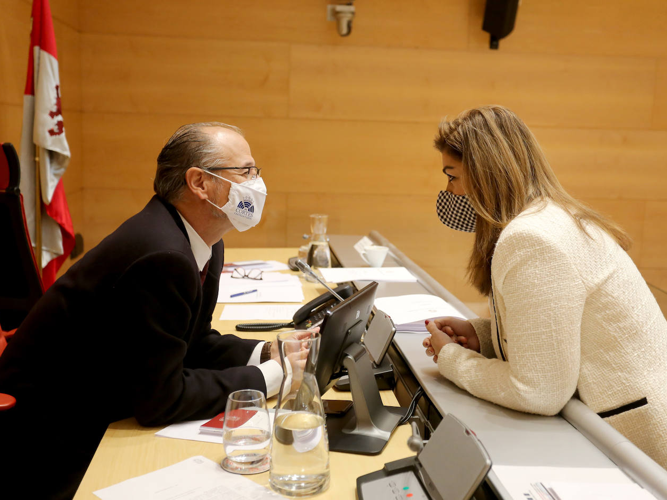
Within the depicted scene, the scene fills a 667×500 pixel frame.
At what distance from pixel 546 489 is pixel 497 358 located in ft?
1.66

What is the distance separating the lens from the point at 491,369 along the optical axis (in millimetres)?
1294

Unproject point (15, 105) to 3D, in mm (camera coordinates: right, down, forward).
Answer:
(-1632, -742, 3046)

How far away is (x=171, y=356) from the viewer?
4.14ft

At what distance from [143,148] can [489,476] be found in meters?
3.67

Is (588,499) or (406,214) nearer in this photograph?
(588,499)

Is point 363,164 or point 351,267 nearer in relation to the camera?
point 351,267

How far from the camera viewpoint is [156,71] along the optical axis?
4.03 metres

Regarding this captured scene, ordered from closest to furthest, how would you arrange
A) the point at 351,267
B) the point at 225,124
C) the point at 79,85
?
the point at 225,124 < the point at 351,267 < the point at 79,85

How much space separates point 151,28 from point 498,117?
10.6ft

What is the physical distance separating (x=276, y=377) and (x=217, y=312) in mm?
776

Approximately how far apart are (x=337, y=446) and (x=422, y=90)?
3424mm

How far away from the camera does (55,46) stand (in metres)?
2.95

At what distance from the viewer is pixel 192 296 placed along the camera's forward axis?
1.32 meters

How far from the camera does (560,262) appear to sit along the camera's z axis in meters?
1.21

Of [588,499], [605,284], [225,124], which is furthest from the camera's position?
[225,124]

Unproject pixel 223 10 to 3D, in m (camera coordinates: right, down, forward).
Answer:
(-0.74, -1.62, 4.00)

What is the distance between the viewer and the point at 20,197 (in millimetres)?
2080

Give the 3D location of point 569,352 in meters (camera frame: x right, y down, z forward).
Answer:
(0.48, 0.21, 1.19)

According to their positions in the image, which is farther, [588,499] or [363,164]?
[363,164]

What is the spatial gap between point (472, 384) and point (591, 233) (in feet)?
1.40

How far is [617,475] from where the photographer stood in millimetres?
1004

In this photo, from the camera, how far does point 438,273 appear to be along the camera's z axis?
446cm
